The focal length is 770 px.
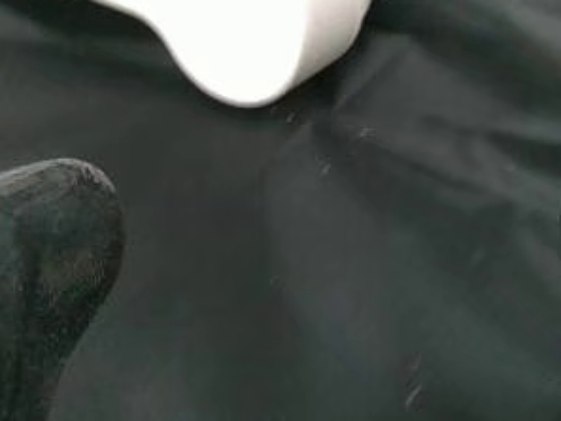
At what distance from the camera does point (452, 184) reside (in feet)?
0.733

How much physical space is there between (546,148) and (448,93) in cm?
3.8

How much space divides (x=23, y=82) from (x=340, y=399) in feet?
0.513

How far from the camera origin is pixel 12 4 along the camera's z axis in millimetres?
284

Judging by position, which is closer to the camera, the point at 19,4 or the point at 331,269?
the point at 331,269

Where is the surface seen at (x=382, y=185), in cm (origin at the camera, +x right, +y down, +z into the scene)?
(3.0, -0.8, 22.6)

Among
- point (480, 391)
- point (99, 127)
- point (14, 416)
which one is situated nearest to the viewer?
point (14, 416)

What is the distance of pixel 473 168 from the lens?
22.7 cm

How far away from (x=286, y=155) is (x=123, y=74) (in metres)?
0.067

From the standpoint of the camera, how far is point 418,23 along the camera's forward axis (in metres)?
0.264

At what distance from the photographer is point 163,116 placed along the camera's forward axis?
247mm

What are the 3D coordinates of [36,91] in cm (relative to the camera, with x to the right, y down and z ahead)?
(-8.2, -4.0, 25.5)

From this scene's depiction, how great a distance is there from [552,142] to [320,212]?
7.4 cm

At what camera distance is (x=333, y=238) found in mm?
214

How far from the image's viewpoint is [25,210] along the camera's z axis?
0.260ft

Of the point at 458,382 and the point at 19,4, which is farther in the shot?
the point at 19,4

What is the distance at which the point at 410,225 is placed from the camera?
0.215 meters

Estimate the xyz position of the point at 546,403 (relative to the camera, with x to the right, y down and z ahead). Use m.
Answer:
(0.059, 0.042, 0.174)

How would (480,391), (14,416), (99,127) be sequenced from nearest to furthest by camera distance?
(14,416), (480,391), (99,127)

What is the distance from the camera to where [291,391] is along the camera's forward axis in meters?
0.179

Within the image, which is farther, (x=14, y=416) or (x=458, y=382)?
(x=458, y=382)

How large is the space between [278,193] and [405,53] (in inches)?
2.88

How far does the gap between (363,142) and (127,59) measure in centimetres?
8.9
